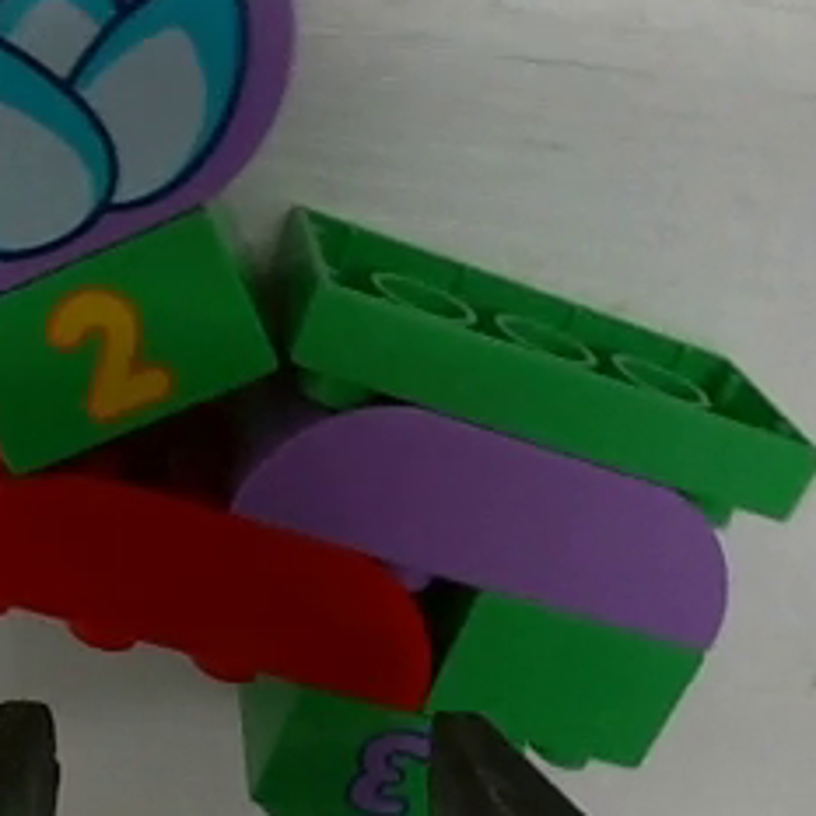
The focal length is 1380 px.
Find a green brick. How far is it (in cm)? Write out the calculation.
Pixel: (145, 327)
Edges: (73, 266), (140, 424)
Span in the image = sqrt((140 - 73)^2 + (424 - 266)^2) = 172 px
Physical span ≈ 1.8 cm
Distance from the camera = focal length * physical span / span in the image = 1380 * 1.8 / 172 = 14.4 cm
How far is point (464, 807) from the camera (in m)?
0.116
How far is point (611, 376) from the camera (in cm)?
16.6
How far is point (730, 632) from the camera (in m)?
0.209
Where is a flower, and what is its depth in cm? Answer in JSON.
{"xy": [36, 113], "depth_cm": 13.2}
